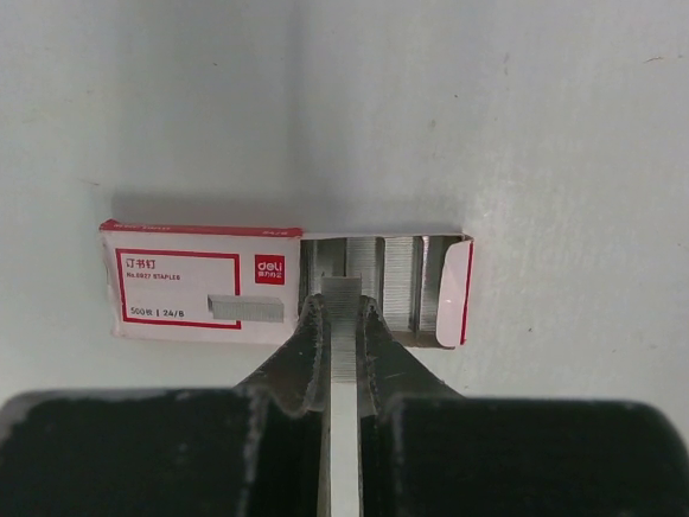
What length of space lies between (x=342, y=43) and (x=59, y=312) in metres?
0.139

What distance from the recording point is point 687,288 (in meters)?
0.156

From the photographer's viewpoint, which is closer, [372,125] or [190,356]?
[372,125]

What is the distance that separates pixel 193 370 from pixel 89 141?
0.290 ft

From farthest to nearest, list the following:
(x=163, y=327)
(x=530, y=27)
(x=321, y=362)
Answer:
(x=163, y=327) → (x=530, y=27) → (x=321, y=362)

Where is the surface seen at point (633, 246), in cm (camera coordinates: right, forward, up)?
(9.8, 15.4, 0.4)

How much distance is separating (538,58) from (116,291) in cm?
15.5

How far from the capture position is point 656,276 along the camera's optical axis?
156 millimetres

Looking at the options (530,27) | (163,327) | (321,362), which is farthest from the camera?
(163,327)

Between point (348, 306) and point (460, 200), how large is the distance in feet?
0.177

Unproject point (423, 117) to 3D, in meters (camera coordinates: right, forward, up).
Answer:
(0.025, 0.146, 0.045)

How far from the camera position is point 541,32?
0.452 ft

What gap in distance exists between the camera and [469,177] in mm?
151

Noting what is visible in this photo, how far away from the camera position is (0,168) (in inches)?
6.26

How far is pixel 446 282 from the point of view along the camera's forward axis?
0.505ft

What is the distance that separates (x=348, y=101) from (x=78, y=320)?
4.98 inches

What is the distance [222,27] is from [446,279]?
0.350 feet

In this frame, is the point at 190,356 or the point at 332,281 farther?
the point at 190,356

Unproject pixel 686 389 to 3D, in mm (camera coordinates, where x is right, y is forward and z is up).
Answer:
(125, 166, -48)

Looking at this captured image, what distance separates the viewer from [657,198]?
0.149m

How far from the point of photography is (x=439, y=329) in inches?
6.20

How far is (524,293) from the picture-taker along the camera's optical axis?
16.0 cm

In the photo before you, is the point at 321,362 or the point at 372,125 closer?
the point at 321,362
